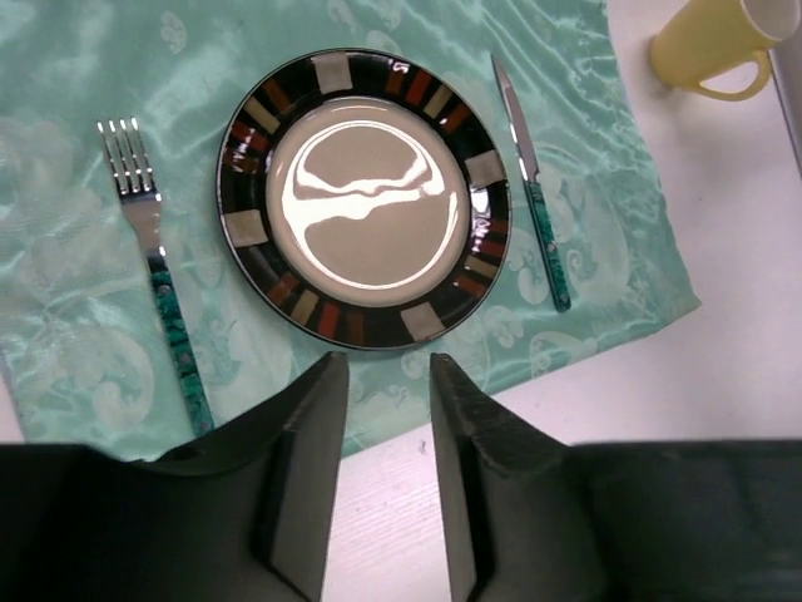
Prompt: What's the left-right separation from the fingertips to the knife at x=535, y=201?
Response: Centering the tool tip on the knife at x=535, y=201 calls for a sideways translation of 0.122 m to the right.

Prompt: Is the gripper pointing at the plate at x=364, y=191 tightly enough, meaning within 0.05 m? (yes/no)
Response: No.

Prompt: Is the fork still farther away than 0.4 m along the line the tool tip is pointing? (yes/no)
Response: No.

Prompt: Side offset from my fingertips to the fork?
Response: In the left-right direction, the fork is displaced from the claw by 0.177 m to the left.

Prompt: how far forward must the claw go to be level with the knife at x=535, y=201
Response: Along the gripper's pointing direction, the knife at x=535, y=201 lies ahead of the fingertips by 0.263 m.

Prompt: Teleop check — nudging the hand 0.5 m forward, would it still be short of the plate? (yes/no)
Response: No.

